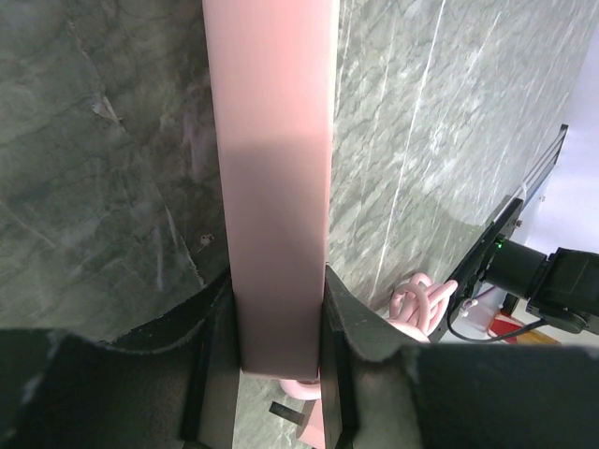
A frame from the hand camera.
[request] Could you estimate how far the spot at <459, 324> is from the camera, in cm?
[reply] 58.2
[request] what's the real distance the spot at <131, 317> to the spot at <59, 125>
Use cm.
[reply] 6.6
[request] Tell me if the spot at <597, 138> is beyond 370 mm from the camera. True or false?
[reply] True.
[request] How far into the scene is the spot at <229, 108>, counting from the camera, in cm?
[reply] 8.1
